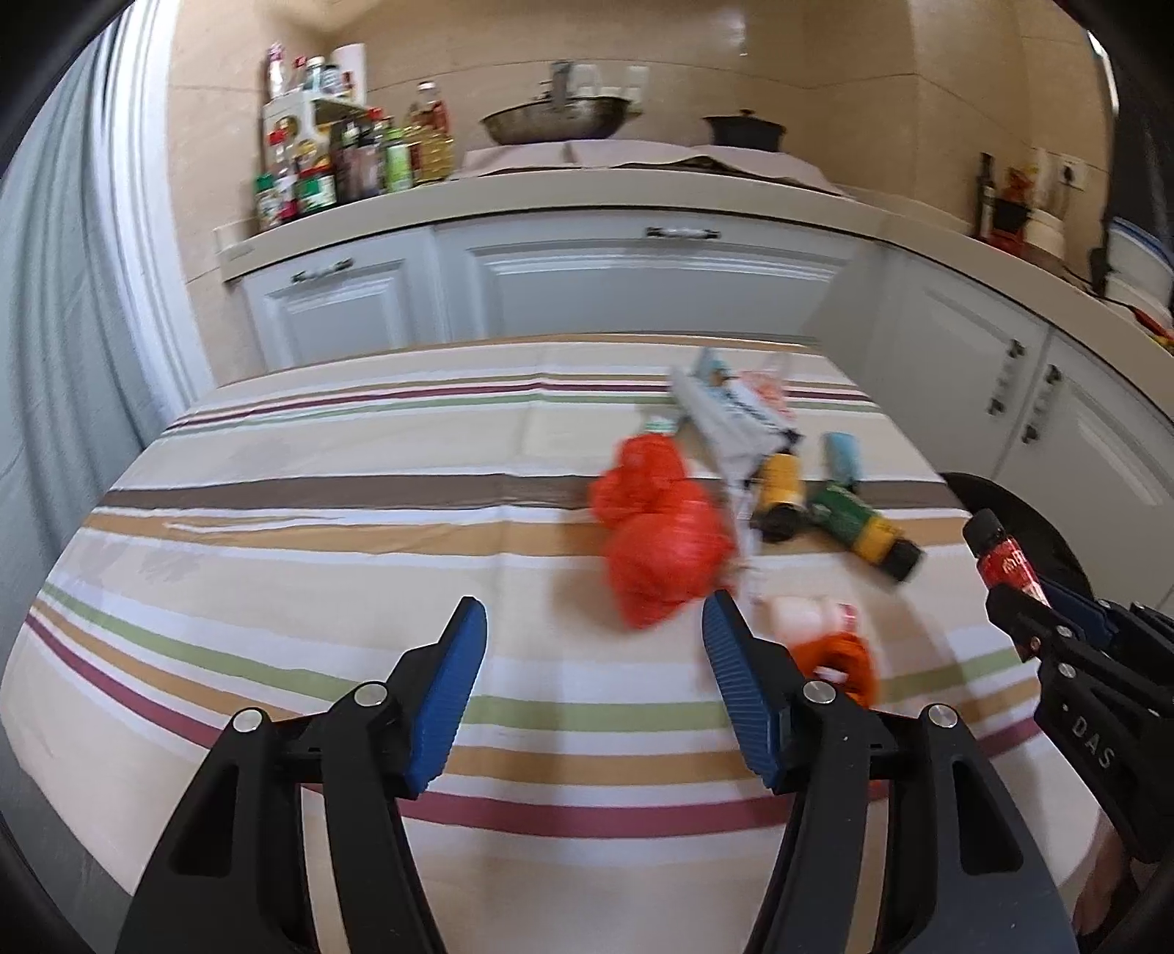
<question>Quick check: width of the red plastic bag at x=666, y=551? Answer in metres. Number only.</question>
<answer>0.048</answer>
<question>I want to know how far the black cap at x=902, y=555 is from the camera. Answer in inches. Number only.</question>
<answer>7.3</answer>
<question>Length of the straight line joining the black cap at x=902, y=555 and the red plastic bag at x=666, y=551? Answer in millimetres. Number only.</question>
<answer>129</answer>
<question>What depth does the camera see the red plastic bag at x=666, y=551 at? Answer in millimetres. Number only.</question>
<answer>165</answer>
